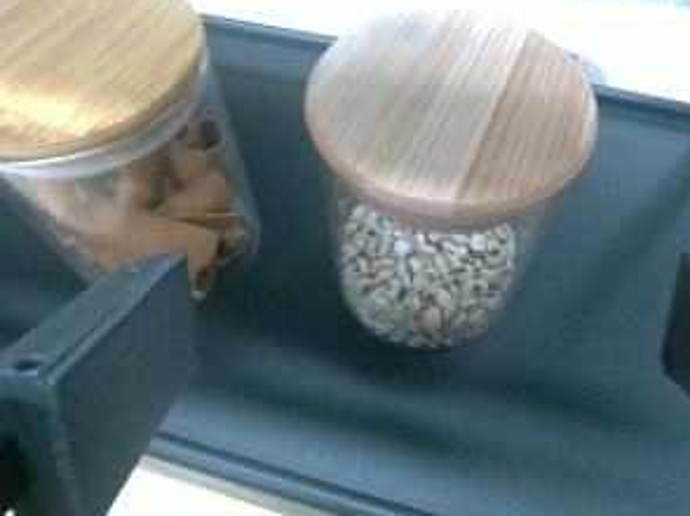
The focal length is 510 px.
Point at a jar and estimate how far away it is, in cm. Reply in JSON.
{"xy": [62, 85], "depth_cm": 11.6}
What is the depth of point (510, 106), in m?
0.117
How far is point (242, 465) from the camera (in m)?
0.150
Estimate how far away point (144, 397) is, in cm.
7.7
